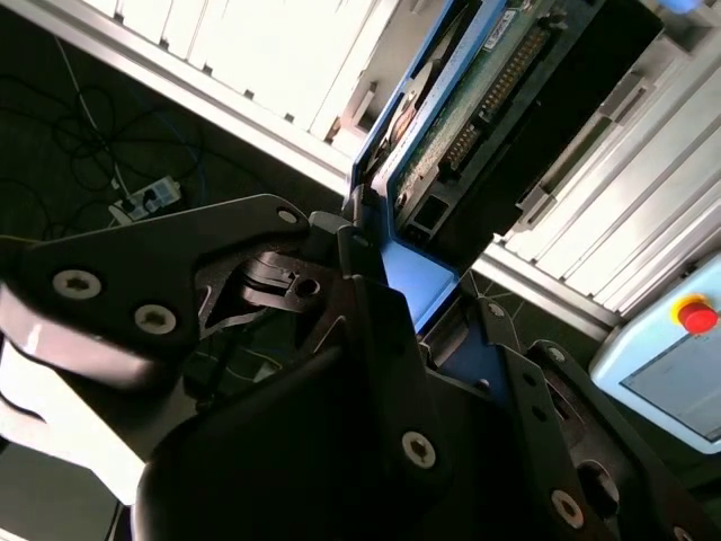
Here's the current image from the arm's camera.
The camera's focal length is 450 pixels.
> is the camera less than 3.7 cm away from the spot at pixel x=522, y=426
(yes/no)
no
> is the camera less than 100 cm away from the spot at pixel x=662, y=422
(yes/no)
yes
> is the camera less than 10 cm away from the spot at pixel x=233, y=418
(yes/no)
yes
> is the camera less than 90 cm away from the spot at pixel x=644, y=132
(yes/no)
yes
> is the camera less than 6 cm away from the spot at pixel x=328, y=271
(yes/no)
no
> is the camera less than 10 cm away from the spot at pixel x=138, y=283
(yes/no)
yes
